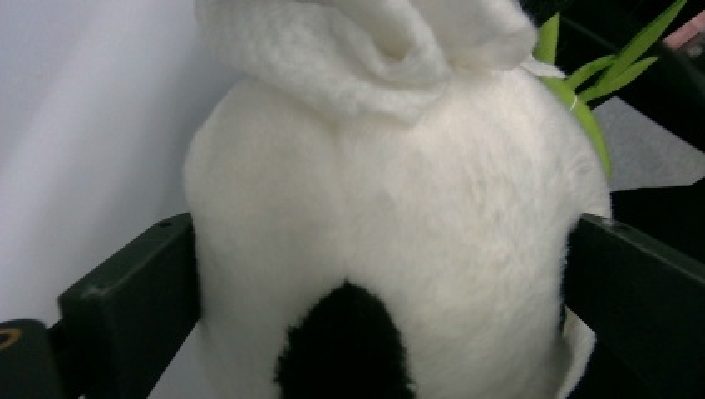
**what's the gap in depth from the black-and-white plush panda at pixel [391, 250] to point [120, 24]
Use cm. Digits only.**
12.8

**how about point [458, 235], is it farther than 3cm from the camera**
Yes

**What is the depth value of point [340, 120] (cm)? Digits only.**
6.9

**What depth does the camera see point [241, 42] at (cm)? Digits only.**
7.6

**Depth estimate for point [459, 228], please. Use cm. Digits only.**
6.8

